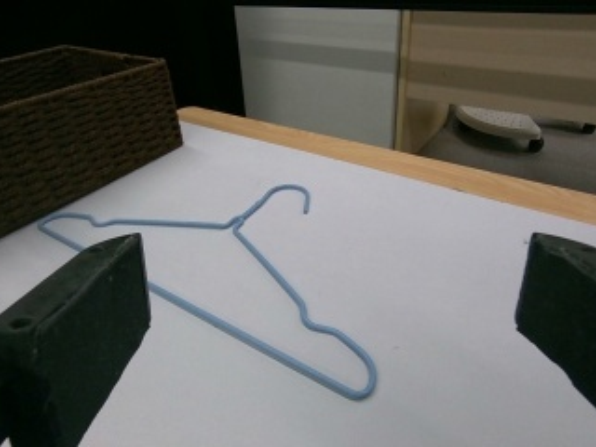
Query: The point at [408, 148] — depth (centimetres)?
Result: Depth: 165.2 cm.
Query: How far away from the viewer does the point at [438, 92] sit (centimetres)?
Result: 142.0 cm from the camera.
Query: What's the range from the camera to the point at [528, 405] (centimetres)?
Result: 24.0 cm or so.
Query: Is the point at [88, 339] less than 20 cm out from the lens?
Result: yes
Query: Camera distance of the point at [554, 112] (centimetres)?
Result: Depth: 124.1 cm.
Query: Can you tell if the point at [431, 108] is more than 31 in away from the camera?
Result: yes
